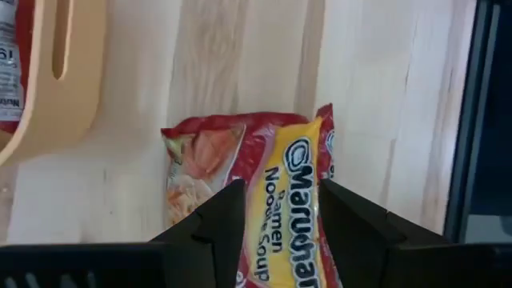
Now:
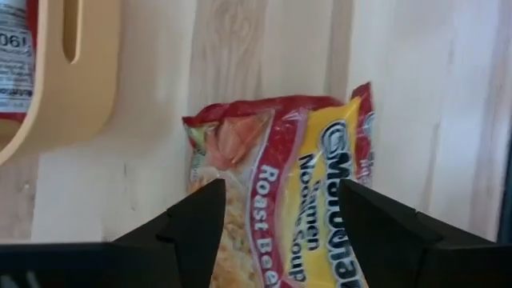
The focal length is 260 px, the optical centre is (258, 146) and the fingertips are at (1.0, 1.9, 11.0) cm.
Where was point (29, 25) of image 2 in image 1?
[17, 39]
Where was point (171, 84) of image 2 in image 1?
[152, 96]
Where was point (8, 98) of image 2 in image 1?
out of view
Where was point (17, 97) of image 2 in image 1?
[1, 106]
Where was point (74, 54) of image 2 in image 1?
[62, 71]
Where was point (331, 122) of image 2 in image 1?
[296, 138]
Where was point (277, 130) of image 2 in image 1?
[247, 144]
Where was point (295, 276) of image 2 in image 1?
[260, 276]
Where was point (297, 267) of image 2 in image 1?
[262, 268]
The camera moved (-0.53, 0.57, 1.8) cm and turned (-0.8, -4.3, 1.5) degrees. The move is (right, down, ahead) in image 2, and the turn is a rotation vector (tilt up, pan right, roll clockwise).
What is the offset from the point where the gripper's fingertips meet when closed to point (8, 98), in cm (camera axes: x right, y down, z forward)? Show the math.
In image 1: out of view, so can't triangulate
Depth by eye ~ 13.1 cm
Right of the camera ~ -12.8 cm
Down from the camera ~ -2.5 cm
From the fingertips = (right, down, depth) - fingertips = (-12.8, -2.5, 13.1) - (1.0, 1.9, 11.0) = (-13.8, -4.4, 2.1) cm
Between the fingers? no
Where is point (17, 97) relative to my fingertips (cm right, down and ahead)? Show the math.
In image 1: (1, 106)
Lens distortion: small
With the camera's turn undone = (1, 106) rotated by (0.8, 4.3, -1.5) degrees = (36, 111)
Disparity in x = 36 - 17 = 19 px
Pixels from centre = 36 - 258 = -222 px
Depth = (focal length * move right - pixels from centre * move ahead) / disparity = (260 * (-0.53) - (-222) * 1.8) / 19 = (-137.8 - (-399.6)) / 19 = 261.8 / 19 = 13.8 cm
Right of the camera ~ -13.0 cm
Down from the camera ~ -2.7 cm
From the fingertips = (right, down, depth) - fingertips = (-13.0, -2.7, 13.8) - (1.0, 1.9, 11.0) = (-14.0, -4.6, 2.8) cm
Between the fingers? no
